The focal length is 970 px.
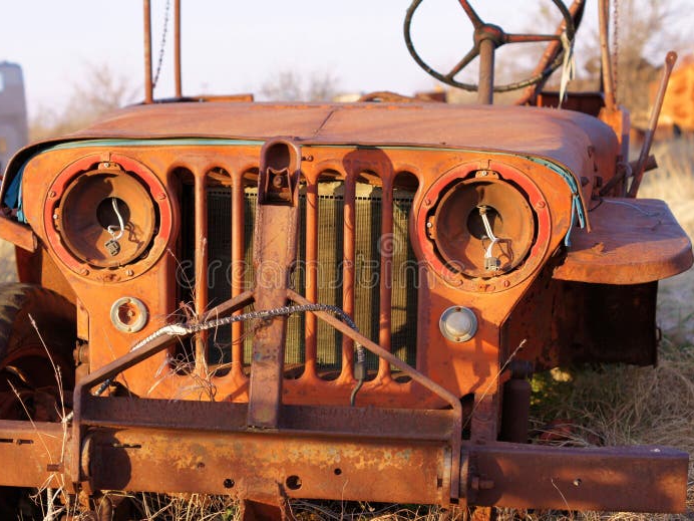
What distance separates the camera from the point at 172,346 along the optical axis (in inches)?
125

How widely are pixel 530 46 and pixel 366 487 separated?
1986 centimetres

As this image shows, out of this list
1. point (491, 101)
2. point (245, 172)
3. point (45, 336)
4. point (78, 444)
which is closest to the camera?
point (78, 444)

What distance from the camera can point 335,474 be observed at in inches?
104

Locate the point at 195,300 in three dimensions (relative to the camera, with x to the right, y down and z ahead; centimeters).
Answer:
(-48, 13, 303)

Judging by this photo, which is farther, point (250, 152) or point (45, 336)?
point (45, 336)

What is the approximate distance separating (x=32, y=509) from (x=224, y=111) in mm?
1632

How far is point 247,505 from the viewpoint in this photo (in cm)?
276

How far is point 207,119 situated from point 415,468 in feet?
5.02

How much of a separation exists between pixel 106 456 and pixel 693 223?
28.6 ft

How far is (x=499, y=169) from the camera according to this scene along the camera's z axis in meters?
2.90

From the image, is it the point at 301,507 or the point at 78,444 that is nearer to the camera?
the point at 78,444

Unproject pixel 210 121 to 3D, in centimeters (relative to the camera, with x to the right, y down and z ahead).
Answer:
(-49, -49, 344)

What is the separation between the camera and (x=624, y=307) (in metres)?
4.06

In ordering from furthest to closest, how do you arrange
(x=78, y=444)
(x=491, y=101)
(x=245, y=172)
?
(x=491, y=101)
(x=245, y=172)
(x=78, y=444)

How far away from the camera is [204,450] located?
8.65ft

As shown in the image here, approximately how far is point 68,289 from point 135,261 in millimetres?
997

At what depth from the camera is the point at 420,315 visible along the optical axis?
3.02 meters

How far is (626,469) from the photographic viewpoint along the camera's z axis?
103 inches

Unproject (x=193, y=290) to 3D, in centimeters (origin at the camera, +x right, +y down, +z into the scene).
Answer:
(-51, 10, 318)

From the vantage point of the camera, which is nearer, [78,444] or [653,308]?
[78,444]

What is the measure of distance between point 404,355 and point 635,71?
19.6 m

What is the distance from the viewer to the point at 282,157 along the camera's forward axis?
2.79 meters
